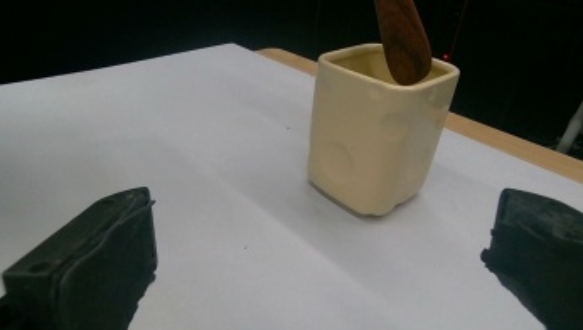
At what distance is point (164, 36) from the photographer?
30.11 inches

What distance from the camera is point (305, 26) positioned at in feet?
4.79

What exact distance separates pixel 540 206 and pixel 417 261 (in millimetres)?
186

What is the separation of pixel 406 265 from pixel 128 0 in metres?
0.70

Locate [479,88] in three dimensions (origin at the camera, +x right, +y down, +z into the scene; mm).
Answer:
(891, -363, 1750)

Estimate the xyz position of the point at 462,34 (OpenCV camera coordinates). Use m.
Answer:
(0.847, -0.646, 1.835)

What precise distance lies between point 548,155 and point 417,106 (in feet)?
0.93

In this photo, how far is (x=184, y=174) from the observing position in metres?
0.32

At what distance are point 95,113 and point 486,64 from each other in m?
1.77

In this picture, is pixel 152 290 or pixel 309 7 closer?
pixel 152 290

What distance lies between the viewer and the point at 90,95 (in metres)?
0.44

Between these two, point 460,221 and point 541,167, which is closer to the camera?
point 460,221

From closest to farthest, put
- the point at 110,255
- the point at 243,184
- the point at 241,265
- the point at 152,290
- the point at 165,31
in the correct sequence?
the point at 110,255 < the point at 152,290 < the point at 241,265 < the point at 243,184 < the point at 165,31

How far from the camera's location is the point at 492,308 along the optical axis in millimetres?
220

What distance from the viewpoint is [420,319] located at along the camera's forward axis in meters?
0.21

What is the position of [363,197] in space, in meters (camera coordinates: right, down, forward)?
(0.053, 0.024, 0.269)

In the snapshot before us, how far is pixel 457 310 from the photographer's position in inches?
8.55

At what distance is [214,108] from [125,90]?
0.406ft

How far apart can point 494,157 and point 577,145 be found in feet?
4.80

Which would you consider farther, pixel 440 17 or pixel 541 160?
pixel 440 17

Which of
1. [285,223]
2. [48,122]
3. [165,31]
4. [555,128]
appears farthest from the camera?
[555,128]

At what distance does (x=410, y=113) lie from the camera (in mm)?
233

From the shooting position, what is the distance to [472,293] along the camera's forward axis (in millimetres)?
229
